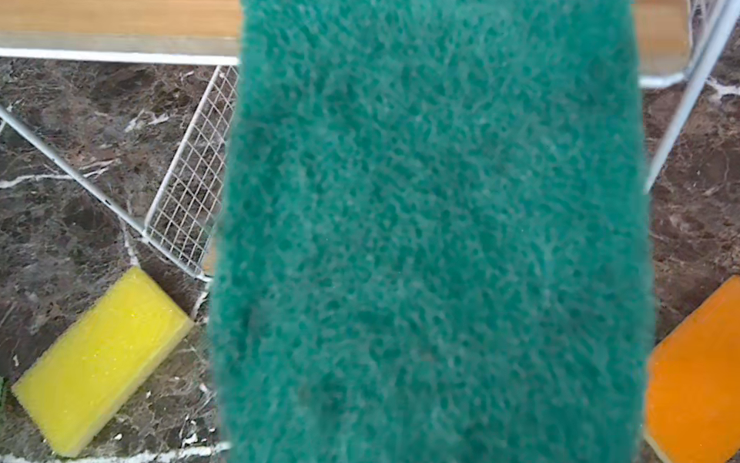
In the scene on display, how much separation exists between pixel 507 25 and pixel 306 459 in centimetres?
6.9

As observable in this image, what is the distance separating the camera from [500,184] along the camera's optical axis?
77 millimetres

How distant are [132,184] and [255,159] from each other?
46.9 cm

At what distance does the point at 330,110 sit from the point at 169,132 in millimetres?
488

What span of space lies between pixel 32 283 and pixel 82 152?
12.7 centimetres

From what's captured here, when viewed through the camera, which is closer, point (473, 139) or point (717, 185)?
point (473, 139)

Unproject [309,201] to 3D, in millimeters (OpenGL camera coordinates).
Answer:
(-9, 5, -83)

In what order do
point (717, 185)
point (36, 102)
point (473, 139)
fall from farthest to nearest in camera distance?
point (36, 102), point (717, 185), point (473, 139)

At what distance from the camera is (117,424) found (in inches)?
16.26

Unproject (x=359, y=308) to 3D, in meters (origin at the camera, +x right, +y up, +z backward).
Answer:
(-0.001, -0.010, -0.078)

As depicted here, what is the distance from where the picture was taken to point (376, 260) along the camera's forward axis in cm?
7.9

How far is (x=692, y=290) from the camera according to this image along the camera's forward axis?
351mm

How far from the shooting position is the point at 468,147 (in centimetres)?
7.9

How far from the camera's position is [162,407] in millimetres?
410

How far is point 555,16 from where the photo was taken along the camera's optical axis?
8.1 centimetres

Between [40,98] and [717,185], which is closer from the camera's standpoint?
[717,185]

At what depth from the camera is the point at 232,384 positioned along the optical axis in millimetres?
81
